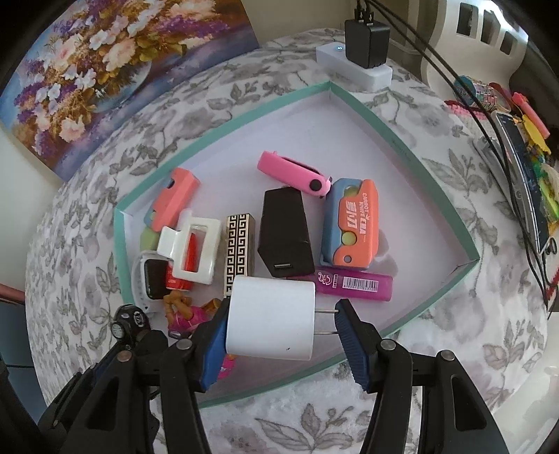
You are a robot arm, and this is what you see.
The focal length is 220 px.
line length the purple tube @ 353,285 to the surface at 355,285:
0.002 meters
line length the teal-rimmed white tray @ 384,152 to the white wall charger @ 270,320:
0.178 meters
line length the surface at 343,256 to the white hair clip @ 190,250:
0.118 meters
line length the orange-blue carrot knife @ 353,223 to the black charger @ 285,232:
0.052 meters
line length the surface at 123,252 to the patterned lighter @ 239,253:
0.142 meters
